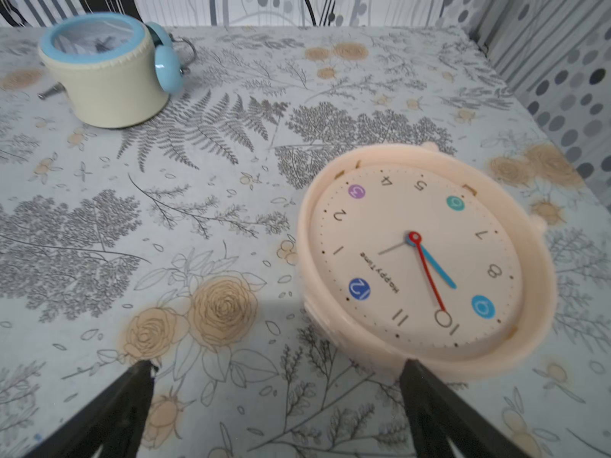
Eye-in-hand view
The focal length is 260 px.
* **sideways move to the pink clock located at (426, 257) (metres; positive means left):** -0.076
* **approach-axis distance from fingertips to the pink clock located at (426, 257) (metres):** 0.050
* **wrist cam up-down from the gripper axis to the pink clock located at (426, 257) (metres; positive means up):** +0.017
